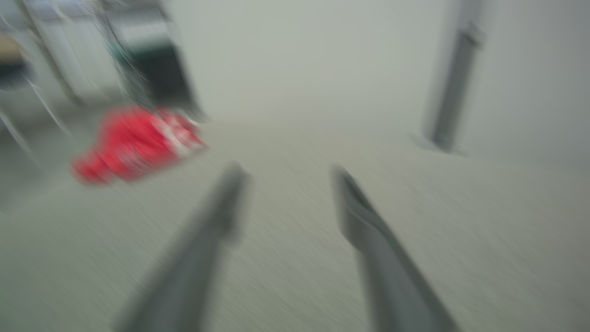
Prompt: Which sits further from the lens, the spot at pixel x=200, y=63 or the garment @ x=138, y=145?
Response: The spot at pixel x=200, y=63 is the more distant one.

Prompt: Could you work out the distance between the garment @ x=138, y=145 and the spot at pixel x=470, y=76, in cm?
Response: Approximately 70.2 centimeters.

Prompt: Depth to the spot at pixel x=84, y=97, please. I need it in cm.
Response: The depth is 230.2 centimeters.

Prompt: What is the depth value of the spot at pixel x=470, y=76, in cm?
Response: I'd say 48.3 centimeters.

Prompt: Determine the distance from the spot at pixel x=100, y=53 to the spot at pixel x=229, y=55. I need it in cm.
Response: Around 245.7 centimeters.

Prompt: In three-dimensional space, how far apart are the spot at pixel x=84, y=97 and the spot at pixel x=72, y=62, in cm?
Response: About 35.4 centimeters.

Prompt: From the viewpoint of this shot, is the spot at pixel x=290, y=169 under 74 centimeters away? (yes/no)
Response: Yes.

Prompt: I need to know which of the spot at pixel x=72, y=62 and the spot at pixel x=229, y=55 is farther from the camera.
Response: The spot at pixel x=72, y=62 lies farther out.

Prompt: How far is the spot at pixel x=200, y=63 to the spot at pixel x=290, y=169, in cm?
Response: 84.1 centimeters or so.

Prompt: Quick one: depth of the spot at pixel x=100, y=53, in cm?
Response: 229.1 centimeters, roughly.

